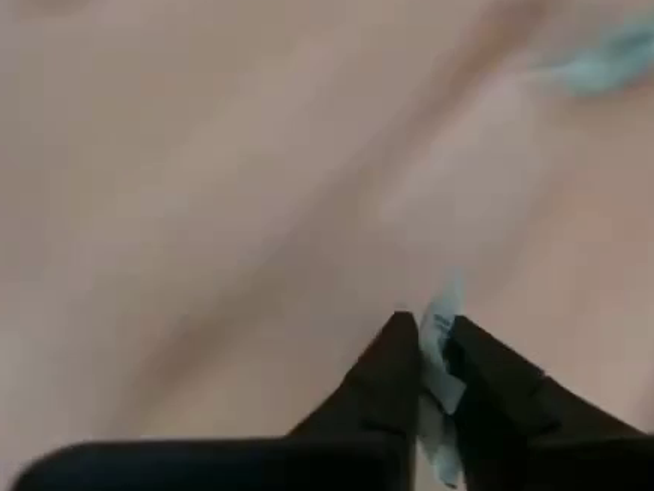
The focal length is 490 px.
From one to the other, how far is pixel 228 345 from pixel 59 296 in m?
0.039

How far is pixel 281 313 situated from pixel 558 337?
7.1cm

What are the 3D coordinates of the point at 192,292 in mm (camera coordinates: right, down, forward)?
(-31, 11, 120)

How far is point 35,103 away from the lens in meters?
0.132

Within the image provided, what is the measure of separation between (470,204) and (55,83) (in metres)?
0.112

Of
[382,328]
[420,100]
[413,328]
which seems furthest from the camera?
[420,100]

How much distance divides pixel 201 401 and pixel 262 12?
0.107m

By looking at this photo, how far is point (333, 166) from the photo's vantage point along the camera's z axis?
0.132 metres

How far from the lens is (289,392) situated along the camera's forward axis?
4.51 inches

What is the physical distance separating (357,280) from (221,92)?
6.3 centimetres

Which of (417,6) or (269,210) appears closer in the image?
(269,210)

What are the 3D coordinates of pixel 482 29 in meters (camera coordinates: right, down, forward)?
(0.049, -0.068, 0.148)

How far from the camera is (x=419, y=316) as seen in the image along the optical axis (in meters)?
0.121

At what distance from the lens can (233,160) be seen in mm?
131

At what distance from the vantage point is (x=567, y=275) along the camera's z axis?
126 millimetres

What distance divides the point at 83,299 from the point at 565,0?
0.168 meters

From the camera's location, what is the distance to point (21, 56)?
0.447ft

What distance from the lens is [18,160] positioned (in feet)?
0.419

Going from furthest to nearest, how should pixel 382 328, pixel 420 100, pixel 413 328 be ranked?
pixel 420 100
pixel 382 328
pixel 413 328

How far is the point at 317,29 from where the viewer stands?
14.4 centimetres

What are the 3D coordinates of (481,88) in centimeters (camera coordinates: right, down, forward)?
(4.6, -4.7, 14.2)

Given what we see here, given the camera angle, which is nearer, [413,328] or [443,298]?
[413,328]

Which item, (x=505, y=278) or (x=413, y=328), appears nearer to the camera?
(x=413, y=328)
